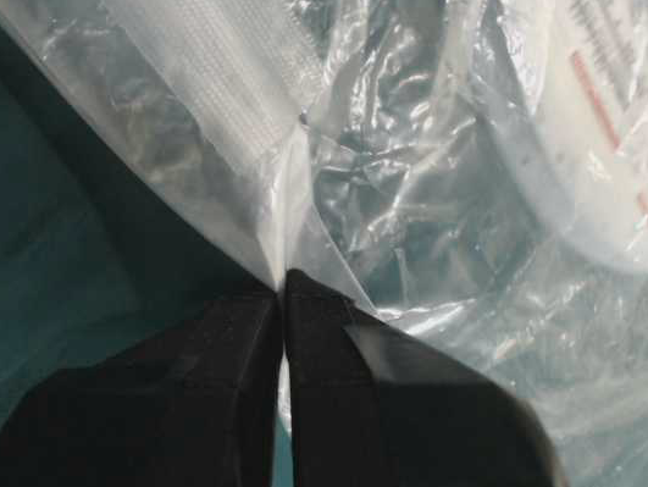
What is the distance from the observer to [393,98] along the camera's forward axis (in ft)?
0.579

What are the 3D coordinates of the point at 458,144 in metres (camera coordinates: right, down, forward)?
(0.032, -0.023, 0.185)

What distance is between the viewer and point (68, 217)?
0.142 m

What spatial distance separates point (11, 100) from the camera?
0.441 ft

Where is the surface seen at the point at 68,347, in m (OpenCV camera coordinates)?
(-0.047, 0.019, 0.143)

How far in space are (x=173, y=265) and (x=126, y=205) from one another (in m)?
0.016

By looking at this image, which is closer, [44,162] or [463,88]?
[44,162]

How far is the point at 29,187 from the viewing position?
0.451ft

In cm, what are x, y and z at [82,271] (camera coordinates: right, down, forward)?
(-4.5, 0.5, 14.4)

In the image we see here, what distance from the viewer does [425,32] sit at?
17.8cm

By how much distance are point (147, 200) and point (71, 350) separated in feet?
0.106

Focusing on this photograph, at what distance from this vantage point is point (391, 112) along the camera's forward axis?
17.6 centimetres

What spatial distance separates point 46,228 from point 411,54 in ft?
0.293

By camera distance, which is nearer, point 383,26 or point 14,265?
point 14,265

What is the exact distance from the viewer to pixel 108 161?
146 mm

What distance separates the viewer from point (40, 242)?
13.9 centimetres

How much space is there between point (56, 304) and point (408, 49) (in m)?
0.095

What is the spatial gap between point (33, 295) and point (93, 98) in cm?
4.1

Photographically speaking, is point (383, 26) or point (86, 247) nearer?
point (86, 247)

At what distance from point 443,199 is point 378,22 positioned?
43mm

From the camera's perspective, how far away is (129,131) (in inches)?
6.07
